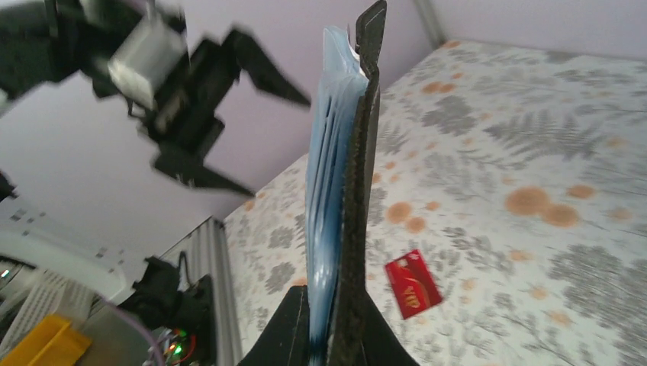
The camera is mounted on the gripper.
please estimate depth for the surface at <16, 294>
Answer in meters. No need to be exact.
Approx. 1.13 meters.
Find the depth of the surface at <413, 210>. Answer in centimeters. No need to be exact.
Approx. 49 centimeters.
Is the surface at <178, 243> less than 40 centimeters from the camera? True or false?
False.
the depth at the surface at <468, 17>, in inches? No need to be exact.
Approx. 27 inches.
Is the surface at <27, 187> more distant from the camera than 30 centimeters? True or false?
True.
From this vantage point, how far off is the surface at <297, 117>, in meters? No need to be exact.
Approx. 0.80 meters.
